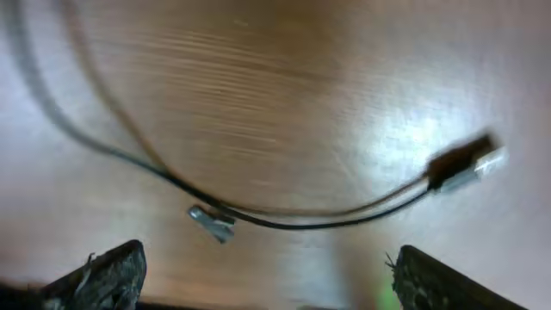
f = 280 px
(1) Please report the distance between the lens and the spot at (267, 132). [metres] No need to be exact.
Solution: About 0.13 m.
(2) What is the distance between the camera and the spot at (486, 37)? [metres] No need to be exact.
Solution: About 0.10 m.
(3) how far away is the spot at (277, 82) from the camera in this shot
[metres] No need to be exact.
Solution: About 0.12 m.
(4) Is the spot at (102, 204) more in the foreground than the spot at (409, 176)? Return a boolean.
Solution: False
(5) Order the spot at (179, 267) and the spot at (382, 220) by distance to the camera: which is closest?
Solution: The spot at (382, 220).
